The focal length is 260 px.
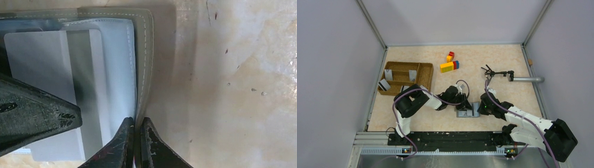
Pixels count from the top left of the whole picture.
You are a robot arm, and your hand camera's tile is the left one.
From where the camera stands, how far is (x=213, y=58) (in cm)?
13.7

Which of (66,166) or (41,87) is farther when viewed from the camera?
(66,166)

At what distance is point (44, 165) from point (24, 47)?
0.104m

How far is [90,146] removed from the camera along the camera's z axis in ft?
0.571

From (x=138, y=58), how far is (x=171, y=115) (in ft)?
0.129

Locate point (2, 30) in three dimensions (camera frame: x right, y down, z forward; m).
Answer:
(-0.089, -0.032, 0.155)

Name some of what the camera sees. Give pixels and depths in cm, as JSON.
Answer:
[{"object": "pale card", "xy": [49, 69], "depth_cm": 15.6}]

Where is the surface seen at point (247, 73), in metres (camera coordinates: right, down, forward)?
(0.051, -0.005, 0.134)

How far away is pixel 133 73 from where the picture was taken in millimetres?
146

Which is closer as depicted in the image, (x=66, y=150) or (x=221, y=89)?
(x=221, y=89)

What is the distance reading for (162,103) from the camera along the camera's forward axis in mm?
155

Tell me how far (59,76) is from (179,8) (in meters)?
0.081

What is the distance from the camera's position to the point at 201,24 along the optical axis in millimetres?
133

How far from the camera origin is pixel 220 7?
5.02 inches

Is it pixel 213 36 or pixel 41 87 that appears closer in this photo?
pixel 213 36

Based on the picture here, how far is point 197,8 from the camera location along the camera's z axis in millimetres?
131

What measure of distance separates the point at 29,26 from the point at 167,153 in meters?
0.115

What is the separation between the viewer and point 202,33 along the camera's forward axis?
134 millimetres
